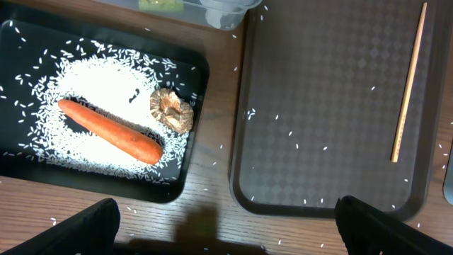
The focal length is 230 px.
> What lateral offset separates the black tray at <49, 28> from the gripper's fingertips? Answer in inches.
left: 8.7
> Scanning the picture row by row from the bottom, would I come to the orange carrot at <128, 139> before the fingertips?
no
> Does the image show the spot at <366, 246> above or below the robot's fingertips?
below
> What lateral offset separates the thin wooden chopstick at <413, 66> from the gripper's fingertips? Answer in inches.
right: 10.9
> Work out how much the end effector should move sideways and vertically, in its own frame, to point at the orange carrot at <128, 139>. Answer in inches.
left: 4.7 / down: 2.4
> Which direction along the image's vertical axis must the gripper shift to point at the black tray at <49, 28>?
up
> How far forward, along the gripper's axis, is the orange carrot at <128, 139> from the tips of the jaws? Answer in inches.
6.7
